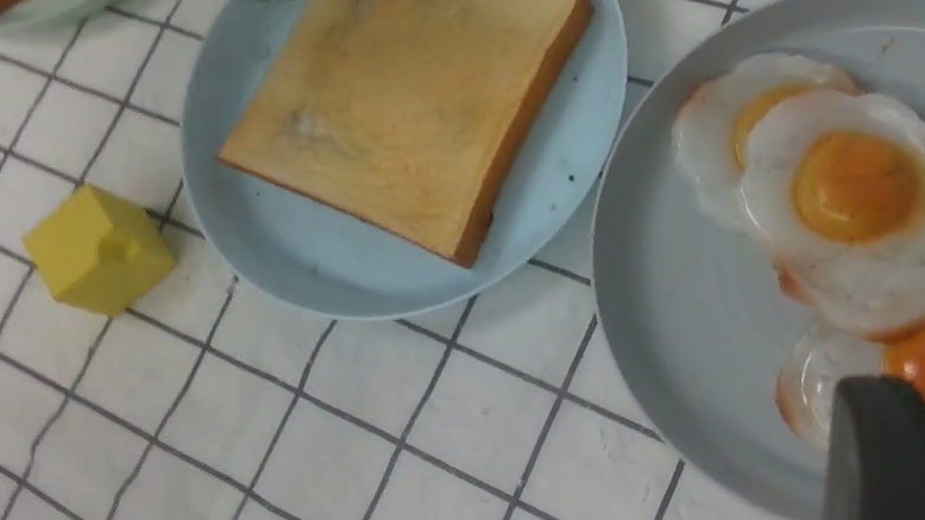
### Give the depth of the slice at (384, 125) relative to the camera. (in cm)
41.4 cm

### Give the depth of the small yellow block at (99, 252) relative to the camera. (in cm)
41.5 cm

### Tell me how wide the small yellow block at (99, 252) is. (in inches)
1.9 in

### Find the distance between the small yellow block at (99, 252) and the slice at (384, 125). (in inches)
4.7 in

